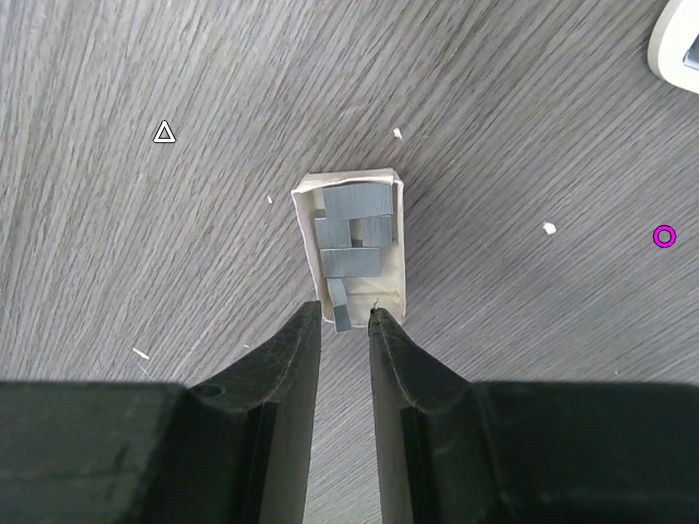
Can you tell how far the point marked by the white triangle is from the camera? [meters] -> 0.138 meters
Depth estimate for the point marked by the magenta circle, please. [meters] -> 0.144 meters
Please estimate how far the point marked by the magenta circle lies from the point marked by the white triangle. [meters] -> 0.171 meters
